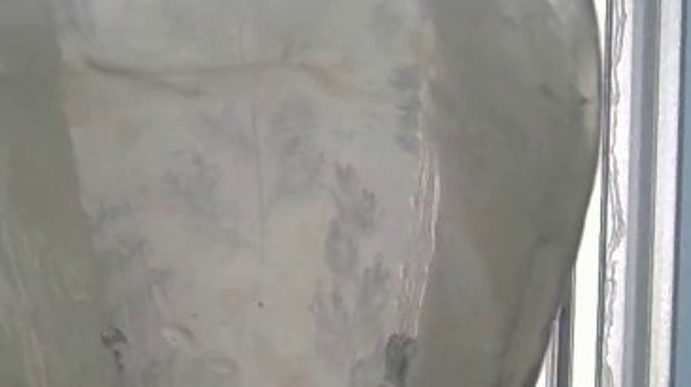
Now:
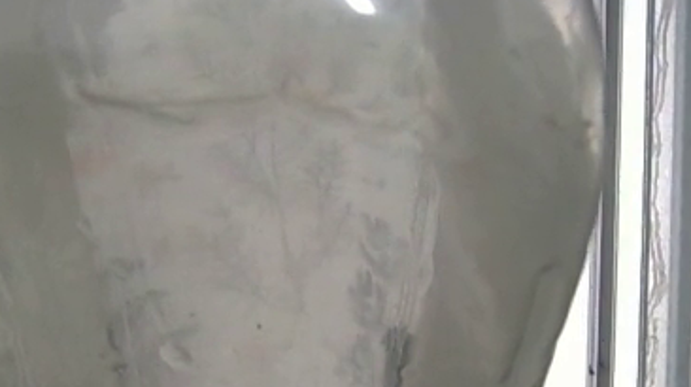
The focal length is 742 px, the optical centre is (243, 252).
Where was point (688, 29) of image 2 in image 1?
out of view
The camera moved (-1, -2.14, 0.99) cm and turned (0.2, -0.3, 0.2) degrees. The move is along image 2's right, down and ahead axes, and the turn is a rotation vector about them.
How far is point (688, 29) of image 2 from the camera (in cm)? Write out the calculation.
Same point in image 1: out of view, so can't triangulate
Estimated depth ≈ 29.0 cm
